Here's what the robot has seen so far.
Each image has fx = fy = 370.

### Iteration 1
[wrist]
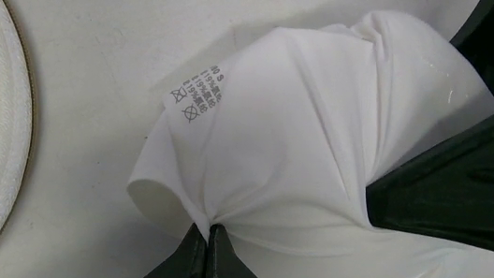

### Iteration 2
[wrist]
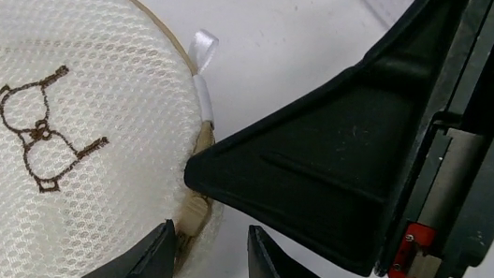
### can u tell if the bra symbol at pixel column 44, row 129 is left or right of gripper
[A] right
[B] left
[B] left

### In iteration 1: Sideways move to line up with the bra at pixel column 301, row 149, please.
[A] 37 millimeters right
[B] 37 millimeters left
[A] 37 millimeters right

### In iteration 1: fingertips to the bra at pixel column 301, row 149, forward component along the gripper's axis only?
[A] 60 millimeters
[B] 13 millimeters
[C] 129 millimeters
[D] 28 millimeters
[D] 28 millimeters

